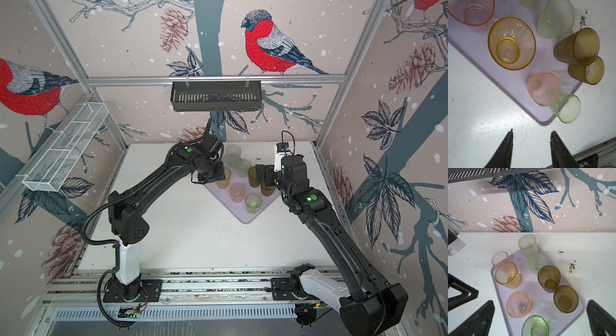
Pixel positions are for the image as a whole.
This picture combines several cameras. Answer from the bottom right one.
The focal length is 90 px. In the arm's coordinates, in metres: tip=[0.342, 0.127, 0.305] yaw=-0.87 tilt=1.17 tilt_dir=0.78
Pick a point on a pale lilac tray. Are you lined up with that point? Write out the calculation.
Pale lilac tray: at (542, 306)
Going straight down, the gripper lands at: (554, 325)
Error right in the picture ≈ -0.041 m
Error up in the picture ≈ 0.055 m
Picture right, in the arm's axes = (cos(yaw), sin(yaw)) = (cos(-0.87), sin(-0.87)) = (0.645, -0.764)
Picture up, in the arm's axes = (-sin(yaw), cos(yaw)) = (0.764, 0.645)
Move = error right × picture right + error up × picture up = -0.041 × (0.645, -0.764) + 0.055 × (0.764, 0.645) = (0.016, 0.067) m
New position = tip + move = (0.342, 0.127) + (0.016, 0.067) = (0.358, 0.194) m
Length of the move = √(0.016² + 0.067²) = 0.069 m
Lined up (within 0.02 m)? 0.069 ≥ 0.02, so no
